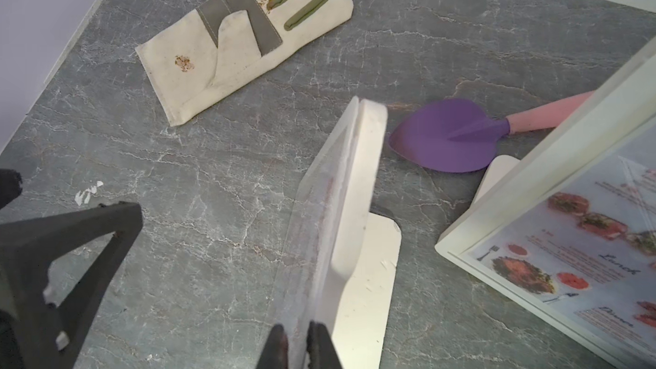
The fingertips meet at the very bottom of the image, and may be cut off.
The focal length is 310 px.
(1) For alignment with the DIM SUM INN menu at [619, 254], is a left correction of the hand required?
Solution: no
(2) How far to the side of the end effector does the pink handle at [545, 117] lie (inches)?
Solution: right: 9 in
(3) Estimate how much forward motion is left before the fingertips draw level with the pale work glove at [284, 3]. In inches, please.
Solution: 14 in
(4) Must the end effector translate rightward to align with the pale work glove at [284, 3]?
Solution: no
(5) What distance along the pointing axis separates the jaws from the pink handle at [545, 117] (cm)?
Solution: 21 cm
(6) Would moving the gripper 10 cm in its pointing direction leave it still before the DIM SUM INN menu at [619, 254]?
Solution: no
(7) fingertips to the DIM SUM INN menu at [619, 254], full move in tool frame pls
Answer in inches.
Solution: right: 7 in; down: 1 in; forward: 3 in
